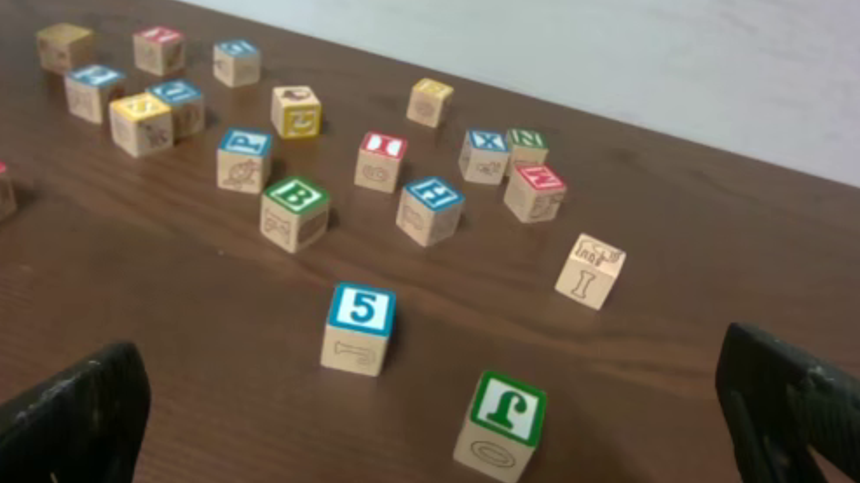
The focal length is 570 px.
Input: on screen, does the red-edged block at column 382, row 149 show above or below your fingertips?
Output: In the image, the red-edged block at column 382, row 149 is above the fingertips.
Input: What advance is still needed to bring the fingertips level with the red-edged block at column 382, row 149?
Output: Around 30.0 centimetres forward.
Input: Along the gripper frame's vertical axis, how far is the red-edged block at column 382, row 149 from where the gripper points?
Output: Move the gripper 7.4 centimetres down.
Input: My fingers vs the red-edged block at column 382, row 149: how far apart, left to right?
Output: Something like 2.7 centimetres to the left.
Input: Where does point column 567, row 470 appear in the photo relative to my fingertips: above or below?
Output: In the photo, point column 567, row 470 is below the fingertips.
